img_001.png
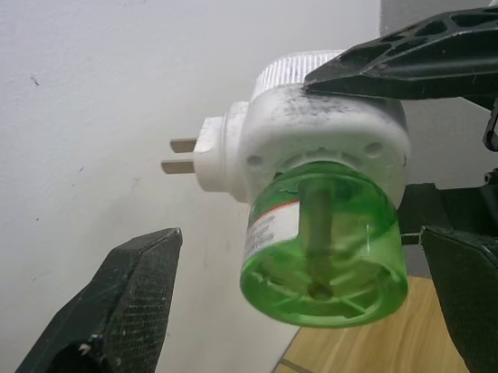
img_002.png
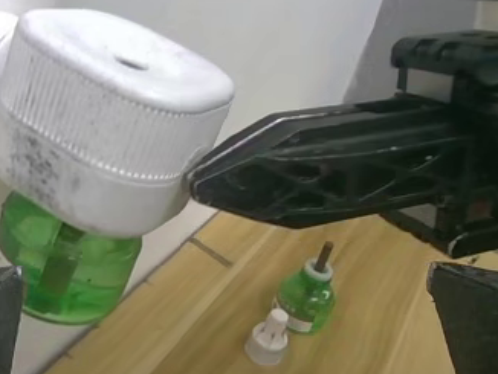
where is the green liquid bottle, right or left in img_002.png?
Left
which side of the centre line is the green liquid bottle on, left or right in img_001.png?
Right
